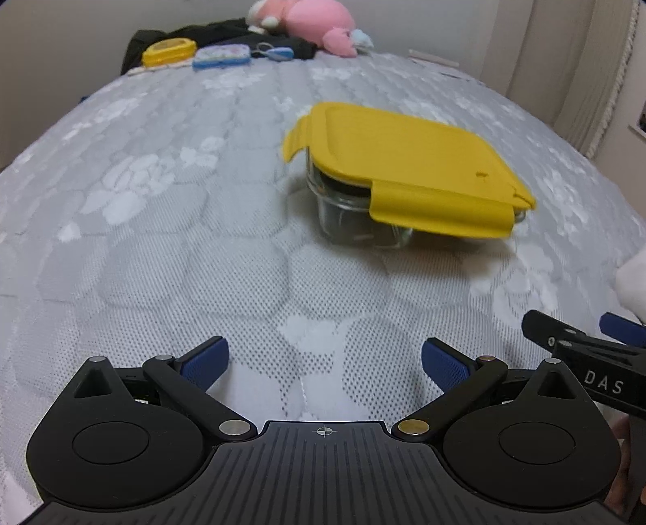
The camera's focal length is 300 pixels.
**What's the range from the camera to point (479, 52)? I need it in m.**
roughly 1.092 metres

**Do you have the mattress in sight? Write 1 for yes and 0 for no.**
1

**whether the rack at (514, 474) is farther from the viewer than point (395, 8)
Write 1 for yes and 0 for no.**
I can't spot any rack.

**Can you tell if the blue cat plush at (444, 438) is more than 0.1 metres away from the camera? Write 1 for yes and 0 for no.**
This photo doesn't show any blue cat plush.

